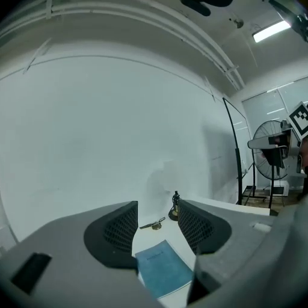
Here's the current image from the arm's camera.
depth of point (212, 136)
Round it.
102 cm
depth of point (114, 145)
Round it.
53 cm
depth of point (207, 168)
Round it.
89 cm
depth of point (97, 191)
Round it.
45 cm
